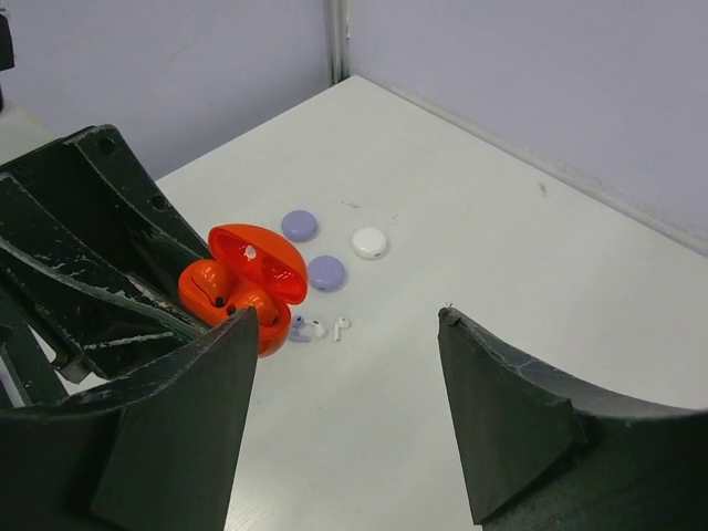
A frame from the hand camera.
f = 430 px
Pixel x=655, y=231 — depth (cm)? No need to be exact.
Its depth is about 60 centimetres.
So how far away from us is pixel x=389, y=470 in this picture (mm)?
I'd say 424 millimetres.
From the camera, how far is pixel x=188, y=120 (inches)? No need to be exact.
I'd estimate 29 inches.
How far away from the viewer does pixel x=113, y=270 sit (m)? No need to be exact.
It's 0.17 metres away.
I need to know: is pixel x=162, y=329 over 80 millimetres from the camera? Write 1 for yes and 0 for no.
1
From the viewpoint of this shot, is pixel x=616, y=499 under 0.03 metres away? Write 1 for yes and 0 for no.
0
